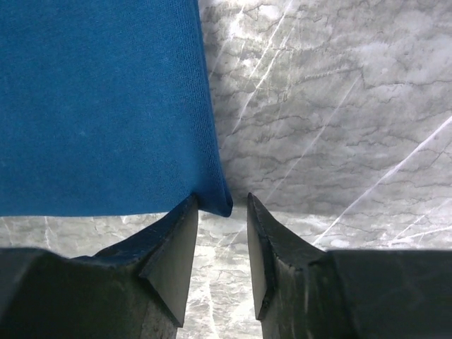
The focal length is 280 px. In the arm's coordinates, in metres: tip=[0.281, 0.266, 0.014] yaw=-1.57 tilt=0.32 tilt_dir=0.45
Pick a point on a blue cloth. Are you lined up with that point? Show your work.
Blue cloth: pixel (107, 127)
Where the gripper would land: (221, 202)
Offset right in the picture ≈ -0.051 m
Offset up in the picture ≈ 0.044 m
Picture right, in the arm's axes = (cos(yaw), sin(yaw)) = (cos(-1.57), sin(-1.57)) = (0.001, -1.000)
Picture up, in the arm's axes = (-sin(yaw), cos(yaw)) = (1.000, 0.001)
Move = offset right × picture right + offset up × picture up = -0.051 × (0.001, -1.000) + 0.044 × (1.000, 0.001) = (0.044, 0.051) m
Goal = tip + move = (0.281, 0.266) + (0.044, 0.051) = (0.325, 0.317) m
Length of the move = √(0.044² + 0.051²) = 0.067 m
Lined up (within 0.02 m)? 0.067 ≥ 0.02, so no
